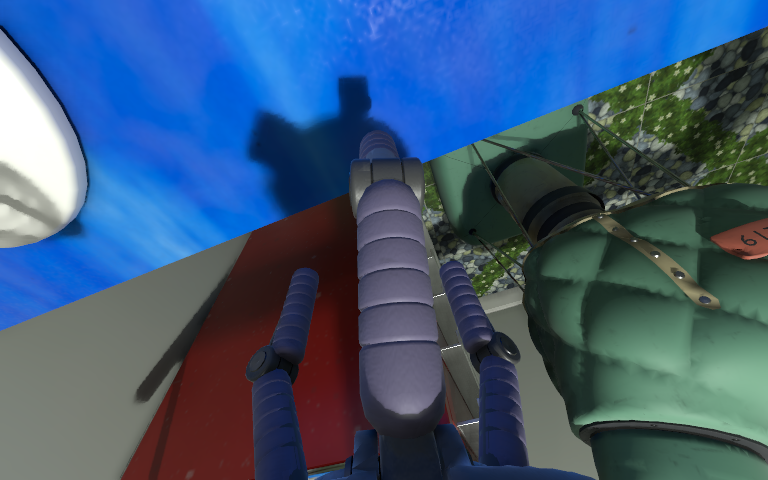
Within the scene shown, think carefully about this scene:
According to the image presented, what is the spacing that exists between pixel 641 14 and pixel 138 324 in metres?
0.701

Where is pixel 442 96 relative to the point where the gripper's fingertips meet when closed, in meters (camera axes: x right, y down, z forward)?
(0.040, -0.097, 0.047)

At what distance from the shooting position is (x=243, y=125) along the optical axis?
0.593 ft

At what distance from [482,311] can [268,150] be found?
17.2cm

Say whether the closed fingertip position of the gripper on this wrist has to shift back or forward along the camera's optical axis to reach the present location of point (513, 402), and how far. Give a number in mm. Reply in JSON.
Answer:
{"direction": "back", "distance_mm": 40}

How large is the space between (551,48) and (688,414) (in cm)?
35.5

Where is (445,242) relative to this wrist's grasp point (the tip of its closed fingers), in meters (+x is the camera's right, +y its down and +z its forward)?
(0.279, 0.008, 1.102)

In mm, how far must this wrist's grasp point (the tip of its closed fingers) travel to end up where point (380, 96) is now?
106

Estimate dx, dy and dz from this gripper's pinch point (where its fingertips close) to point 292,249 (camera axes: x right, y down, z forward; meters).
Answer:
(-0.217, 0.019, 0.523)

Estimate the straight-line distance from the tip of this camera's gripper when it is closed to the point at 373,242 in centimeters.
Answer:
8.1

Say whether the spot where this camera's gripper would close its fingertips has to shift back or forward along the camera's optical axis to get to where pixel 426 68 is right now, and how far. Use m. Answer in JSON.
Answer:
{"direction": "forward", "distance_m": 0.037}

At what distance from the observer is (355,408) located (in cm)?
32.4

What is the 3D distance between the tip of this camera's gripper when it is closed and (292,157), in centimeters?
11.0

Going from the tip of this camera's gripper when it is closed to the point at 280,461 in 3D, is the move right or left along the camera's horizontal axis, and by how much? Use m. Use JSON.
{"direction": "left", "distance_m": 0.027}

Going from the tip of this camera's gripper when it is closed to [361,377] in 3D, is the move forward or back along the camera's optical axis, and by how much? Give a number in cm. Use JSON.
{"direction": "back", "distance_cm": 8.8}

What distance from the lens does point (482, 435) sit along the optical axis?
85 millimetres

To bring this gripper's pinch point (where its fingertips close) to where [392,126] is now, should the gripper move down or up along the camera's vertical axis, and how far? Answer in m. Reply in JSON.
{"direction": "up", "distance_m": 0.081}

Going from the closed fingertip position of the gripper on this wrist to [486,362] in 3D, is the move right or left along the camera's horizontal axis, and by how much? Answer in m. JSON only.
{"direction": "right", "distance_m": 0.042}

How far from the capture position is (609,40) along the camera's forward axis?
165 mm

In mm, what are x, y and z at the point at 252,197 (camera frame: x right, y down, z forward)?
(-103, -33, 213)
